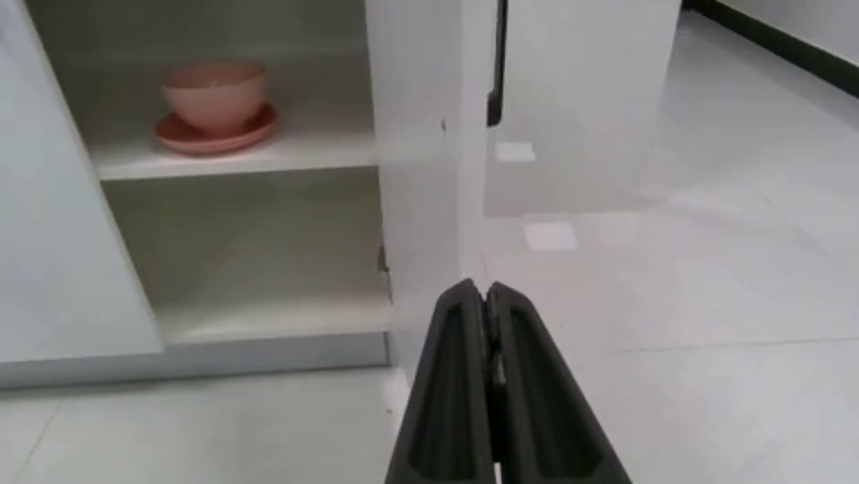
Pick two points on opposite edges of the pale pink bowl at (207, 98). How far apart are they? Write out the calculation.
Real size ≈ 12.6 cm
Edge pixels: (166, 98), (265, 98)
Size in pixels = 265 − 166 = 99 px
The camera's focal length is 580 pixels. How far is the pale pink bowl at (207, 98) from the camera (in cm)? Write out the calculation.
Depth = focal length × real size / size in pixels = 580 × 12.6 / 99 = 73.8 cm
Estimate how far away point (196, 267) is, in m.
1.044
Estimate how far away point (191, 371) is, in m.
1.002
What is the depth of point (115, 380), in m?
1.001
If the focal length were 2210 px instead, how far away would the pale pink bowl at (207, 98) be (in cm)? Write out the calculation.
Depth = focal length × real size / size in pixels = 2210 × 12.6 / 99 = 281.3 cm
